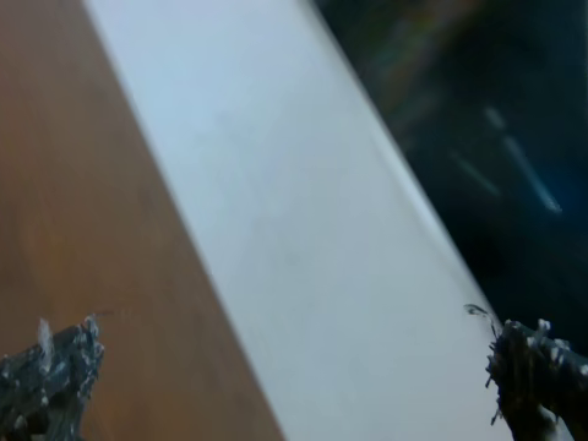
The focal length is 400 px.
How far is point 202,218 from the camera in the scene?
69.5cm

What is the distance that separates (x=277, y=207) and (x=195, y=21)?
1.250 ft

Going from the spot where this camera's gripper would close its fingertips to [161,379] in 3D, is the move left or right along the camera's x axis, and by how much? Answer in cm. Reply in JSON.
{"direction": "left", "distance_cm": 14.1}

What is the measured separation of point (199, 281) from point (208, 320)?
66 mm

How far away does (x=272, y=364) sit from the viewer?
2.144ft

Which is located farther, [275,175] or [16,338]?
[275,175]

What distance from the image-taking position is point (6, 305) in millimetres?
301

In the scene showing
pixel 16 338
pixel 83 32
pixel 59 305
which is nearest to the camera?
pixel 16 338

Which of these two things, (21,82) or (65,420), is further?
(21,82)

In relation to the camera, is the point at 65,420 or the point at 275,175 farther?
the point at 275,175

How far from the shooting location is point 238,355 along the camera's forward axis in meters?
0.621

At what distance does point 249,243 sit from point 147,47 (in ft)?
1.386

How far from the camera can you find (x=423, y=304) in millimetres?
613

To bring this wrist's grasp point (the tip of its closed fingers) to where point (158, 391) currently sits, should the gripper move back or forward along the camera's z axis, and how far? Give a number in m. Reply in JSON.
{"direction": "forward", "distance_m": 0.315}

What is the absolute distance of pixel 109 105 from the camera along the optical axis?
24.80 inches

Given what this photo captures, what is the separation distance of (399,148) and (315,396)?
428 mm

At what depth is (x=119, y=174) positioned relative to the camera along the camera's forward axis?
55.6 centimetres

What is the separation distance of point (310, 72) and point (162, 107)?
0.915 ft

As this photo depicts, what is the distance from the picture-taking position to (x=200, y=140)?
27.77 inches

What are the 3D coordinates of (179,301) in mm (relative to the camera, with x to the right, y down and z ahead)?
(-156, 111, 538)

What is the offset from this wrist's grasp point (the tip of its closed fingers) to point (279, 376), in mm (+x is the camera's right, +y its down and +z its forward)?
(-21, 221, 555)

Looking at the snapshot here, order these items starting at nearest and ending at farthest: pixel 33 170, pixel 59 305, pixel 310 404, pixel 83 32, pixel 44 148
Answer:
pixel 59 305, pixel 33 170, pixel 44 148, pixel 310 404, pixel 83 32

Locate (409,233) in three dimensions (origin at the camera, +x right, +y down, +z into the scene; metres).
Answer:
(0.180, 0.020, 0.623)

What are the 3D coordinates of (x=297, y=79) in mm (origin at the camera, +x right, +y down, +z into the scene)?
(5, -241, 675)

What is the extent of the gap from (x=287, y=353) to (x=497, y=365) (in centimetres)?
59.3

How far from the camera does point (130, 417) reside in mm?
360

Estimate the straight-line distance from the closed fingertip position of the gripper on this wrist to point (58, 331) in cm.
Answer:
31.8
